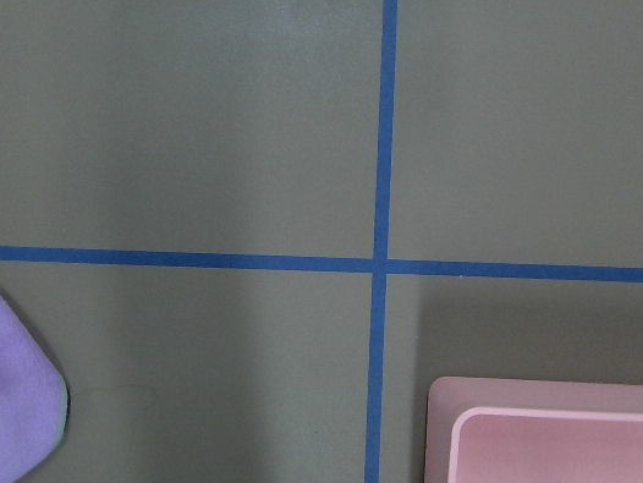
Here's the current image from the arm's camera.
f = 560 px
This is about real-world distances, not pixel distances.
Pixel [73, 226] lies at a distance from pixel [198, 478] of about 19.8 centimeters.
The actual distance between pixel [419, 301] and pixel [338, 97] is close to 15.4 centimeters.
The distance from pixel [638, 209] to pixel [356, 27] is 23.4 centimeters.
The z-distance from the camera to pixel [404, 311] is 39.7 centimeters.
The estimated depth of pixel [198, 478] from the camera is 39.6 centimeters.
